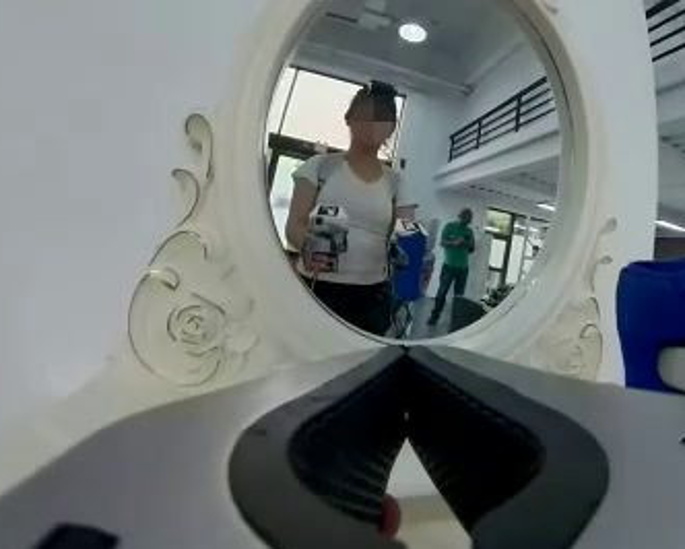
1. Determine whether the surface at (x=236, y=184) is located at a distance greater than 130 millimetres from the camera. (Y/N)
Y
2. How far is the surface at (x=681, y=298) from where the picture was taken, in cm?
10.4 centimetres
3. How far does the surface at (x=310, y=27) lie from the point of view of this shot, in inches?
12.4 inches
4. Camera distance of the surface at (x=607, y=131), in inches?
13.3 inches
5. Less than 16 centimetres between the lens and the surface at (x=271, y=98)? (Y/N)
N
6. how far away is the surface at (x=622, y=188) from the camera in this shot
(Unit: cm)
38.9 centimetres
